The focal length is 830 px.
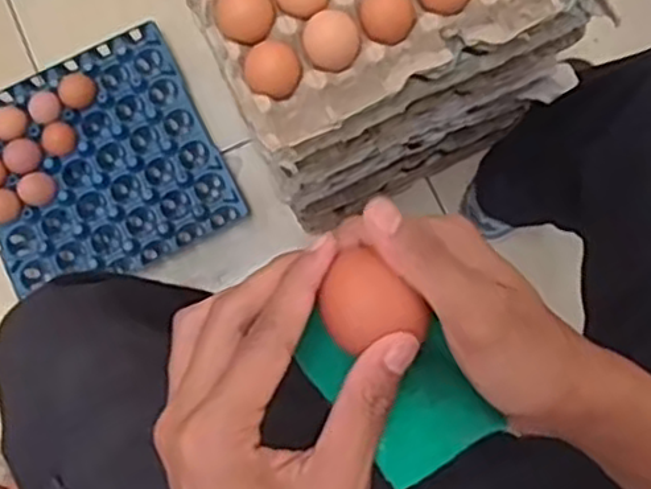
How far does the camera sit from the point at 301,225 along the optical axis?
1045 millimetres

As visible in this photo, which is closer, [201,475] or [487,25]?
[201,475]

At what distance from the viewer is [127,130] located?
3.442ft

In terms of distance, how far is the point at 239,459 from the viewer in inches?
11.91

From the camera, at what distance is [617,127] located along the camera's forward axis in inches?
23.11

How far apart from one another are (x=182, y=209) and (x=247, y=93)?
0.455 m

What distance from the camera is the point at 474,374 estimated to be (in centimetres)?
32.5

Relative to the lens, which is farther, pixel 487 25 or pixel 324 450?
pixel 487 25

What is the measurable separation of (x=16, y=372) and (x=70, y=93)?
572 millimetres

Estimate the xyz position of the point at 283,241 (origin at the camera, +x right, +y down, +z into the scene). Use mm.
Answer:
(-55, -7, 1081)

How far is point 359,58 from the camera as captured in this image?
61.0 centimetres

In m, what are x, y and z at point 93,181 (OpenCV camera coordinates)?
(-0.290, -0.081, 1.038)

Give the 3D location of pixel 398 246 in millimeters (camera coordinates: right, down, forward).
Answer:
(28, 0, 320)

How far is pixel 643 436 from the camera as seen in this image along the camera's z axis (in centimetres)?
33.3

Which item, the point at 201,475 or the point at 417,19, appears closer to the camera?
the point at 201,475

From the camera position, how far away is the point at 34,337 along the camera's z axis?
561 mm

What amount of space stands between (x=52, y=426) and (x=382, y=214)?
293mm

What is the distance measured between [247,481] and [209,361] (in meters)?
0.048

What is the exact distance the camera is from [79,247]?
1.035 m

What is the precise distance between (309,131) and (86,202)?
19.99 inches

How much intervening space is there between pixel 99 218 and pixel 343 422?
786 mm
